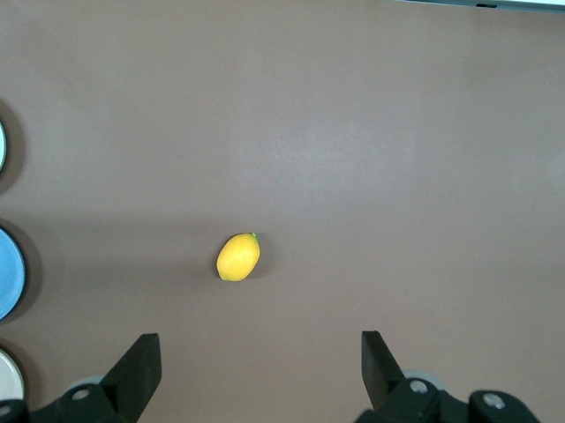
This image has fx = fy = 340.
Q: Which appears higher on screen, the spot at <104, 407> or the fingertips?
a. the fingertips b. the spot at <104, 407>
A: a.
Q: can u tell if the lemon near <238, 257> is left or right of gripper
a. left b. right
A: a.
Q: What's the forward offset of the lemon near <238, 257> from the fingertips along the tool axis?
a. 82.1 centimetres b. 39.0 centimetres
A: b.
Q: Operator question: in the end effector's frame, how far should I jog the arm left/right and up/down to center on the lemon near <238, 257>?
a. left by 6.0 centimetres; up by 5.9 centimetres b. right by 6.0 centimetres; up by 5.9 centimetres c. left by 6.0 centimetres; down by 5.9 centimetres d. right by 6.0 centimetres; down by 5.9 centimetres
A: c.
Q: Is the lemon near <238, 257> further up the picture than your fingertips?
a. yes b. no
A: a.
